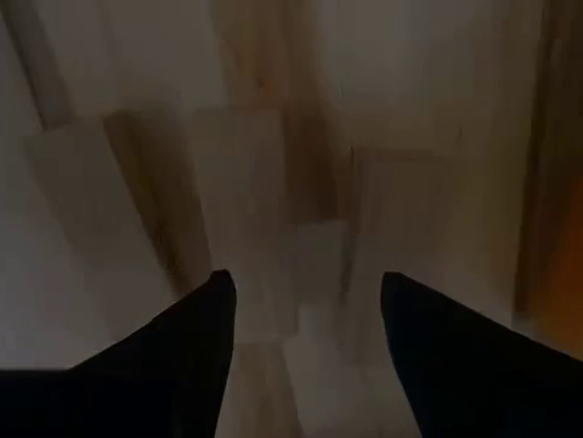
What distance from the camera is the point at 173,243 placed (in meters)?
0.131

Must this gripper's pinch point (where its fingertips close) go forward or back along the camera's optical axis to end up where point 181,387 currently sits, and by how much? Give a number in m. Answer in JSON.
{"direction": "back", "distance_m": 0.051}

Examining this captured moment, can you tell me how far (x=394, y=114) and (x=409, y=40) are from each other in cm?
2.1

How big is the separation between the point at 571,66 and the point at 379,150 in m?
0.062

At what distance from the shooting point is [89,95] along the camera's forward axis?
11.0 cm

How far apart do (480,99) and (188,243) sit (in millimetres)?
103

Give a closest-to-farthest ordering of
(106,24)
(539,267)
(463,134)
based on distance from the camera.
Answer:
1. (106,24)
2. (463,134)
3. (539,267)

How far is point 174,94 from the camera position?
112 millimetres

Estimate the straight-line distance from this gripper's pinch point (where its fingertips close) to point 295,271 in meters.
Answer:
0.029

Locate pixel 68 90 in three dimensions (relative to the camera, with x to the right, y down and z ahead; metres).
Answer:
(-0.063, -0.036, 0.109)

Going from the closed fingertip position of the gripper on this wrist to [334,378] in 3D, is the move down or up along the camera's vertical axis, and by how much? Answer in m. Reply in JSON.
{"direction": "down", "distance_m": 0.046}

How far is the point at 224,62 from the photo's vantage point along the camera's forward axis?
0.110 metres

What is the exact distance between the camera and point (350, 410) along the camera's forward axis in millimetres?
172

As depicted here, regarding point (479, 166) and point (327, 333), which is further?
point (327, 333)

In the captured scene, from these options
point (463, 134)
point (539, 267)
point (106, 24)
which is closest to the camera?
point (106, 24)

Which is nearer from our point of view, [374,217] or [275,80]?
[275,80]

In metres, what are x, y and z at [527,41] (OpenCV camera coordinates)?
(0.069, -0.052, 0.116)

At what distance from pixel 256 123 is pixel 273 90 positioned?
0.011m

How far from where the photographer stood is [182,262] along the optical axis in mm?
134

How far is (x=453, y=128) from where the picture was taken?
4.91 inches

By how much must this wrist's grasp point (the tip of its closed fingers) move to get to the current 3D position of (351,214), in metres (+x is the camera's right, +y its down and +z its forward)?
(0.013, -0.021, 0.024)

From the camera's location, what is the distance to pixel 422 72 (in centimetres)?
11.7

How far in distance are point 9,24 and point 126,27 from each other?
0.030 meters

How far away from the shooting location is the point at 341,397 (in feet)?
0.552

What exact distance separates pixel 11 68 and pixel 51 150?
23 mm

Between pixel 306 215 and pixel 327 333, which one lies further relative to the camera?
pixel 327 333

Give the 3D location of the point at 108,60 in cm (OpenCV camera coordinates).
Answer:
(-5.0, -4.4, 10.7)
